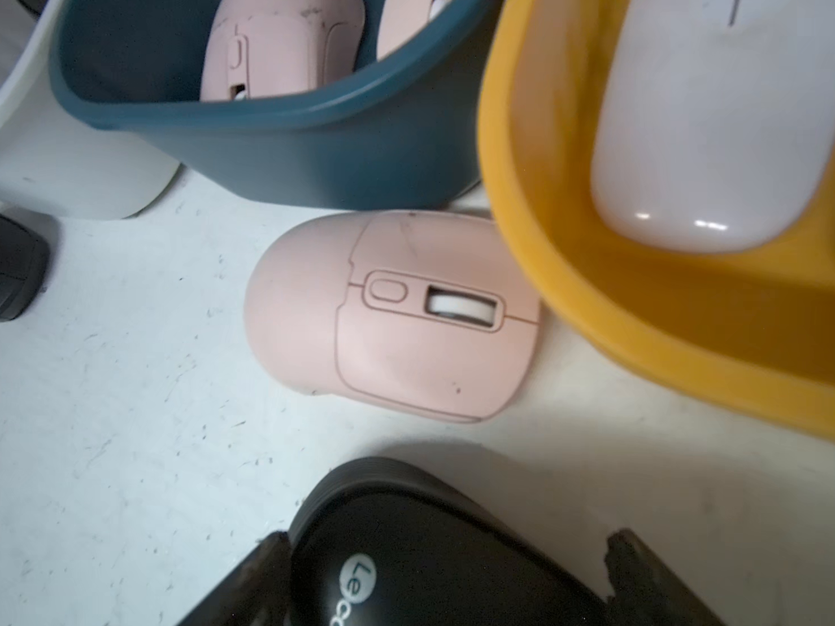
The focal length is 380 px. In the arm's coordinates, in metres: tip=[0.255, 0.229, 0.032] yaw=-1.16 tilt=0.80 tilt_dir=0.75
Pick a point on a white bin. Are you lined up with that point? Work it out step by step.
White bin: pixel (22, 153)
Spot straight below the gripper: (474, 534)
Error right in the image ≈ -0.160 m
Error up in the image ≈ 0.123 m
Image right, in the arm's axes = (cos(yaw), sin(yaw)) = (cos(-1.16), sin(-1.16)) = (0.399, -0.917)
Image up, in the arm's axes = (-sin(yaw), cos(yaw)) = (0.917, 0.399)
Move = error right × image right + error up × image up = -0.160 × (0.399, -0.917) + 0.123 × (0.917, 0.399) = (0.049, 0.196) m
New position = tip + move = (0.255, 0.229) + (0.049, 0.196) = (0.304, 0.425) m
Distance to move = √(0.049² + 0.196²) = 0.202 m
Lined up (within 0.02 m)? 0.202 ≥ 0.02, so no
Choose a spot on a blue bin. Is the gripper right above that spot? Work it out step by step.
Blue bin: pixel (369, 142)
Spot straight below the gripper: (474, 534)
Error right in the image ≈ -0.013 m
Error up in the image ≈ 0.094 m
Image right, in the arm's axes = (cos(yaw), sin(yaw)) = (cos(-1.16), sin(-1.16)) = (0.399, -0.917)
Image up, in the arm's axes = (-sin(yaw), cos(yaw)) = (0.917, 0.399)
Move = error right × image right + error up × image up = -0.013 × (0.399, -0.917) + 0.094 × (0.917, 0.399) = (0.081, 0.049) m
New position = tip + move = (0.255, 0.229) + (0.081, 0.049) = (0.336, 0.278) m
Distance to move = √(0.081² + 0.049²) = 0.095 m
Lined up (within 0.02 m)? 0.095 ≥ 0.02, so no
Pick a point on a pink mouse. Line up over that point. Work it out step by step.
Pink mouse: pixel (391, 314)
Spot straight below the gripper: (474, 534)
Error right in the image ≈ -0.012 m
Error up in the image ≈ 0.055 m
Image right, in the arm's axes = (cos(yaw), sin(yaw)) = (cos(-1.16), sin(-1.16)) = (0.399, -0.917)
Image up, in the arm's axes = (-sin(yaw), cos(yaw)) = (0.917, 0.399)
Move = error right × image right + error up × image up = -0.012 × (0.399, -0.917) + 0.055 × (0.917, 0.399) = (0.046, 0.033) m
New position = tip + move = (0.255, 0.229) + (0.046, 0.033) = (0.301, 0.262) m
Distance to move = √(0.046² + 0.033²) = 0.057 m
Lined up already (within 0.02 m)? 0.057 ≥ 0.02, so no
